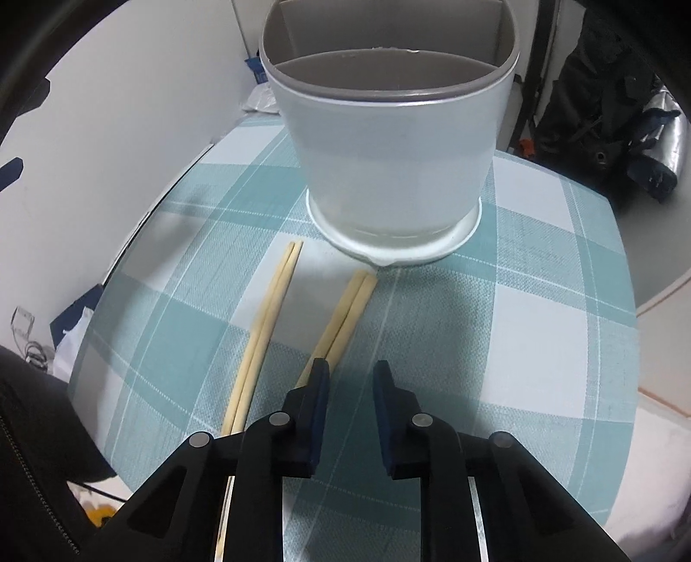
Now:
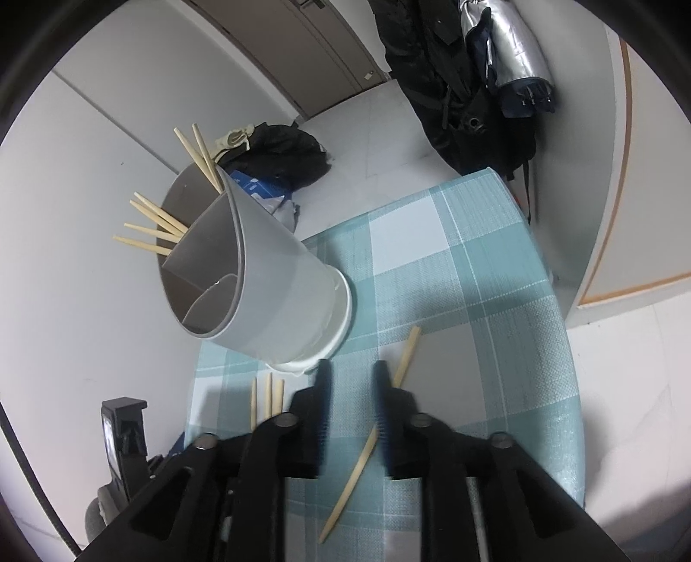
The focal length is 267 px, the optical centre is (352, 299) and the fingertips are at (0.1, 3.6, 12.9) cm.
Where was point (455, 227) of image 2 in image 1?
[580, 221]
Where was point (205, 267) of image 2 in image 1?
[360, 35]
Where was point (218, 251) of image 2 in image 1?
[393, 31]
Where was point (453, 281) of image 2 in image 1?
[576, 265]
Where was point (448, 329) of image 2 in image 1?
[567, 306]
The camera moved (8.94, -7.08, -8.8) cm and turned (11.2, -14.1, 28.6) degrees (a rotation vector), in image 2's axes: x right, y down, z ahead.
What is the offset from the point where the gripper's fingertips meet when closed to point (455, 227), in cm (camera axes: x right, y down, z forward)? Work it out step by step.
Same point in image 1: (580, 221)
Lens distortion: too large to triangulate
Estimated depth ≈ 22.1 cm
Right of the camera ≈ 9.3 cm
Down from the camera ≈ -6.5 cm
From the fingertips = (right, down, depth) − fingertips = (9.3, -6.5, 22.1) − (0.1, 3.6, 12.9) = (9.2, -10.1, 9.2) cm
Between the fingers? no
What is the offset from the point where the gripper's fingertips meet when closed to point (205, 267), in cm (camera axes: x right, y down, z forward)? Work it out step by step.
Same point in image 1: (360, 35)
Lens distortion: too large to triangulate
Estimated depth ≈ 20.0 cm
Right of the camera ≈ -12.5 cm
Down from the camera ≈ -2.7 cm
From the fingertips = (right, down, depth) − fingertips = (-12.5, -2.7, 20.0) − (0.1, 3.6, 12.9) = (-12.6, -6.3, 7.1) cm
Between the fingers? no
